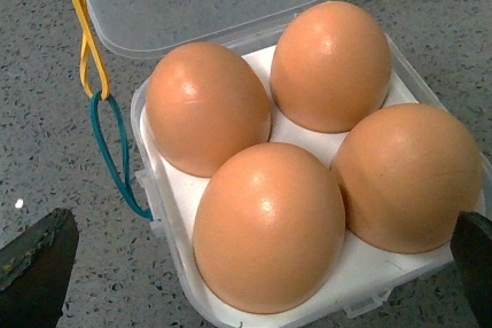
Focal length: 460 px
How far is the orange-brown egg @ x=330, y=64 from me, looking through this camera?
Answer:
Approximately 5.6 inches
What's the grasp width for the orange-brown egg @ x=330, y=64?
Answer:
Approximately 1.5 inches
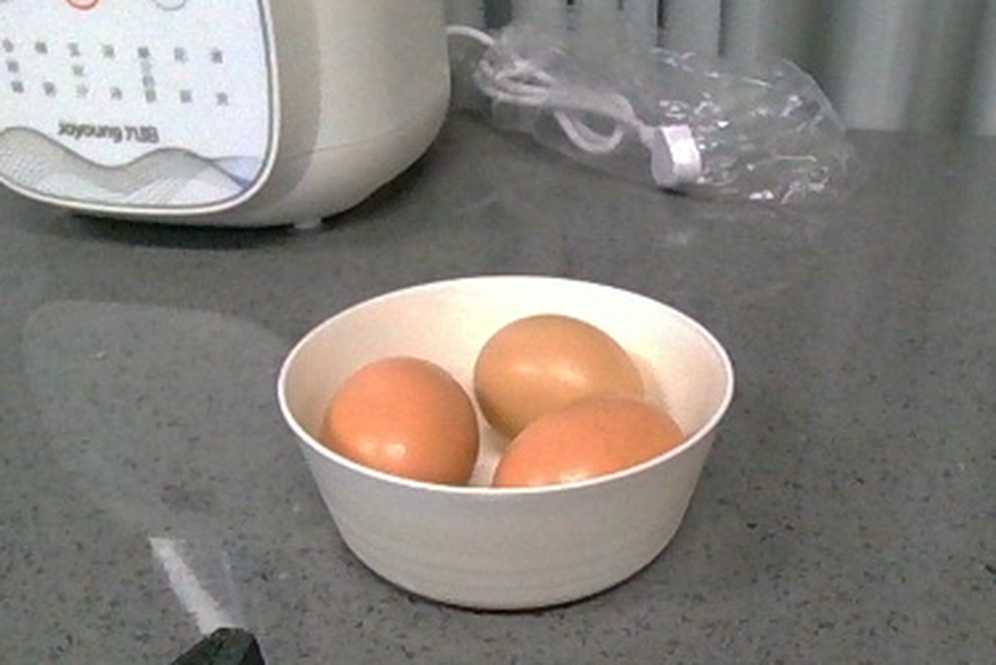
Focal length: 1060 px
How far is the white bowl from me, looking through this camera?
Answer:
Approximately 9.7 inches
